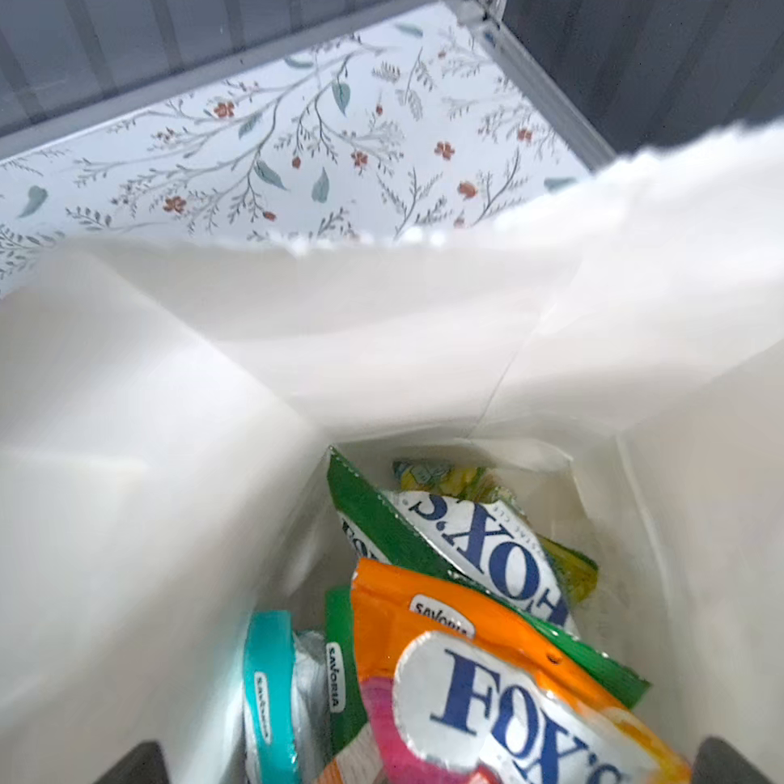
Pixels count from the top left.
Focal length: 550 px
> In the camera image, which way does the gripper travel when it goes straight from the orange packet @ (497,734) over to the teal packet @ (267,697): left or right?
left
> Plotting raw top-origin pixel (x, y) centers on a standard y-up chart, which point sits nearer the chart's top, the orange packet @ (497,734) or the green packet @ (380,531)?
the orange packet
